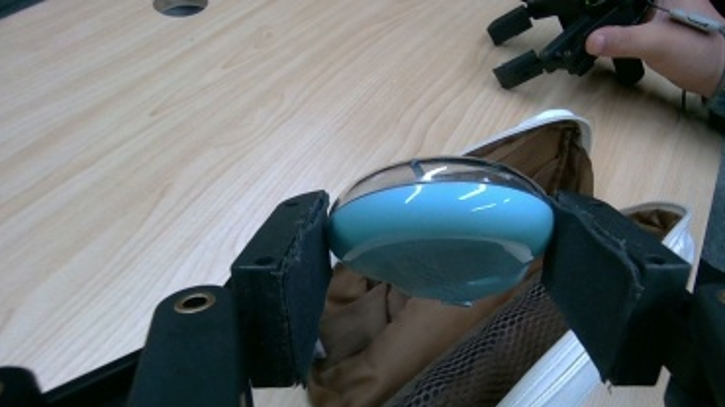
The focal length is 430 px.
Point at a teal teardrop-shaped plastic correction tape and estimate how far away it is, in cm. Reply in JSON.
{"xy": [441, 222], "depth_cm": 8.7}
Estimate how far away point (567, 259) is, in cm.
9.4
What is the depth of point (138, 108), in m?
0.332
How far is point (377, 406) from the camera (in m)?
0.226
